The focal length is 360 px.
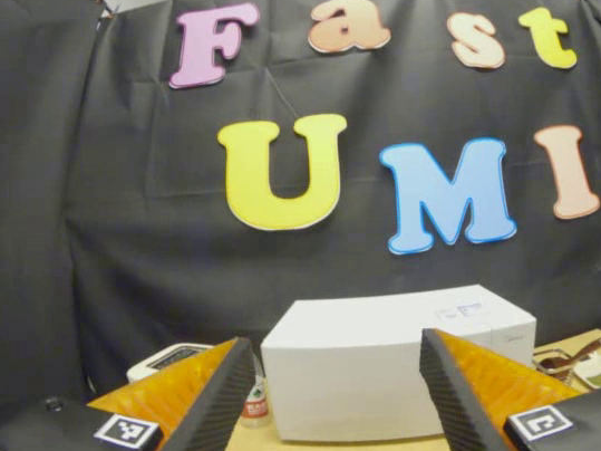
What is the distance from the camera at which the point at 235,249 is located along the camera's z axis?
90.5cm

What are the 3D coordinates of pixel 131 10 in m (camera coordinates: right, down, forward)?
(-0.689, -0.897, 1.026)

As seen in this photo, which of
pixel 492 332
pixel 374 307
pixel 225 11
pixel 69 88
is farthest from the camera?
pixel 225 11

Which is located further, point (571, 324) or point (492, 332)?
point (571, 324)

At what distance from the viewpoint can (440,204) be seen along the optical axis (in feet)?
2.914

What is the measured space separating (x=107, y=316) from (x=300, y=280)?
586 mm

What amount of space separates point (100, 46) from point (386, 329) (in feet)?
4.335

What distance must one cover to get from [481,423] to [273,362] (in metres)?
0.498

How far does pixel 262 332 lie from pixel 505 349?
60.7cm

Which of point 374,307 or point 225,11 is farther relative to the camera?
point 225,11

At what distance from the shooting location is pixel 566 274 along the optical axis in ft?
2.696

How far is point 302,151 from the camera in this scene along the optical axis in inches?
36.47

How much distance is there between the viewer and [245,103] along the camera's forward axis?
3.164 feet

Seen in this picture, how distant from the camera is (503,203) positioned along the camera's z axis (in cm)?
87.3

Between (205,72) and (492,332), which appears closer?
(492,332)

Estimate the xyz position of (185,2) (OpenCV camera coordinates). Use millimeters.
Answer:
(-463, -923, 1047)

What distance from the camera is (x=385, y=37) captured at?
3.105ft

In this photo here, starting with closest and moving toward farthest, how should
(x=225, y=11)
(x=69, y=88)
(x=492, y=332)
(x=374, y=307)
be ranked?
1. (x=492, y=332)
2. (x=374, y=307)
3. (x=69, y=88)
4. (x=225, y=11)

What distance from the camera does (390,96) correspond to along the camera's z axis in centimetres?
92.9

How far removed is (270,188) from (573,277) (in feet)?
3.041

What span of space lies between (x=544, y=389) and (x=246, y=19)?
50.01 inches

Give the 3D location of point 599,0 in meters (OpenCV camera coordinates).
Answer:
(1.316, -1.072, 0.829)

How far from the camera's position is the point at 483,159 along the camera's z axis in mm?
887
